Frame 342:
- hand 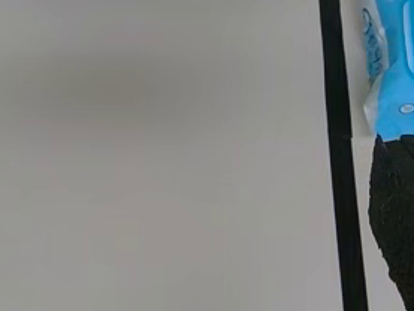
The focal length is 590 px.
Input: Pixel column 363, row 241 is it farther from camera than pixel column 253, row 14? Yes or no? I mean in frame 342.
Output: No.
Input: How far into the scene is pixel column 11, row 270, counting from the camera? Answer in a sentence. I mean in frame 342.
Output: Measured from the camera, pixel column 11, row 270 is 430 mm away.
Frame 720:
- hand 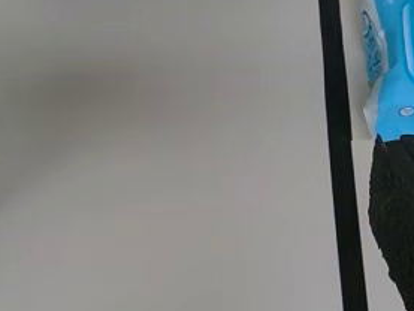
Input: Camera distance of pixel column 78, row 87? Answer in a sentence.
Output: The camera is separated from pixel column 78, row 87 by 486 mm.
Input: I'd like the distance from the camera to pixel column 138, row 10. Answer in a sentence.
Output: Looking through the camera, pixel column 138, row 10 is about 515 mm away.
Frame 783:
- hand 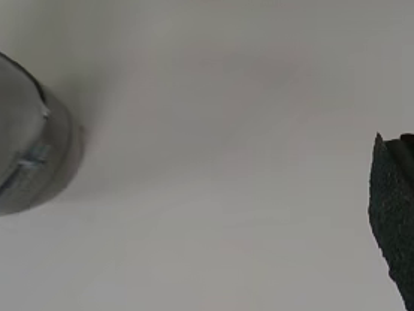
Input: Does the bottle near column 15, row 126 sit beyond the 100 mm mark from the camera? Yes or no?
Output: Yes.
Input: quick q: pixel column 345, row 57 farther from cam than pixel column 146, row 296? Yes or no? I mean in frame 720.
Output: Yes.
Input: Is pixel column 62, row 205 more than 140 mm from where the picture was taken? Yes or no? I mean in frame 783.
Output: Yes.
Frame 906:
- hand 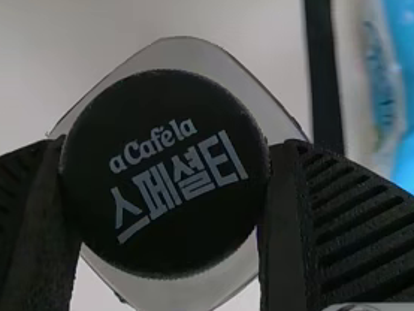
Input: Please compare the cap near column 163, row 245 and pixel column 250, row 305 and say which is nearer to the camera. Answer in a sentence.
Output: Measured from the camera, the closer of the cap near column 163, row 245 and pixel column 250, row 305 is the cap near column 163, row 245.
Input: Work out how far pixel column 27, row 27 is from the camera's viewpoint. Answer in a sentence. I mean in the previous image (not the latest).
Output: The estimated depth of pixel column 27, row 27 from the camera is 348 mm.
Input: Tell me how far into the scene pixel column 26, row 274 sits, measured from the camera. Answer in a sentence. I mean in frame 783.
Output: The range from the camera to pixel column 26, row 274 is 334 mm.
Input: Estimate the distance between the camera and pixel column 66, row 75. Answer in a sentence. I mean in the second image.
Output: The distance between the lens and pixel column 66, row 75 is 490 mm.
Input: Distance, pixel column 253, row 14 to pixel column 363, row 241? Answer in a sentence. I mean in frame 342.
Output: In the real scene, pixel column 253, row 14 and pixel column 363, row 241 are separated by 215 mm, point to point.
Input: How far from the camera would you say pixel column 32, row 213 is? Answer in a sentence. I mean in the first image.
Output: Looking through the camera, pixel column 32, row 213 is about 445 mm away.
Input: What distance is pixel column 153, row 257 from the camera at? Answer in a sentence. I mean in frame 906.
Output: The image puts pixel column 153, row 257 at a depth of 105 mm.
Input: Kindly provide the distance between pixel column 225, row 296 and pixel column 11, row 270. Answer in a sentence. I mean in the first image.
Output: The straight-line distance between pixel column 225, row 296 and pixel column 11, row 270 is 155 mm.
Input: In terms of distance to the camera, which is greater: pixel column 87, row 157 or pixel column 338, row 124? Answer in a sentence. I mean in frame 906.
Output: Of pixel column 87, row 157 and pixel column 338, row 124, the one with the larger depth is pixel column 338, row 124.
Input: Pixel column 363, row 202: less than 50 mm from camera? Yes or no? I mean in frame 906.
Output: No.
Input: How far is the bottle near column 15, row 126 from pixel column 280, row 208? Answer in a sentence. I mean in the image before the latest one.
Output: The bottle near column 15, row 126 and pixel column 280, row 208 sit about 172 mm from each other.
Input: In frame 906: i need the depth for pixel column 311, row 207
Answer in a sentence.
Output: The distance between the lens and pixel column 311, row 207 is 97 mm.
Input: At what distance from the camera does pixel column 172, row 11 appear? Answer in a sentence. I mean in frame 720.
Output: As far as I can tell, pixel column 172, row 11 is 514 mm from the camera.
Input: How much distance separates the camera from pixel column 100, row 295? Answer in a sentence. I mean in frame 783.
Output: From where the picture was taken, pixel column 100, row 295 is about 334 mm away.
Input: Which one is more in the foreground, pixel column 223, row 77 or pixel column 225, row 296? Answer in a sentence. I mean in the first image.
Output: Of pixel column 223, row 77 and pixel column 225, row 296, nearest the camera position is pixel column 225, row 296.
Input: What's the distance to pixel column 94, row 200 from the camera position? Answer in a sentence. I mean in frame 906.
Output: The camera is separated from pixel column 94, row 200 by 106 mm.
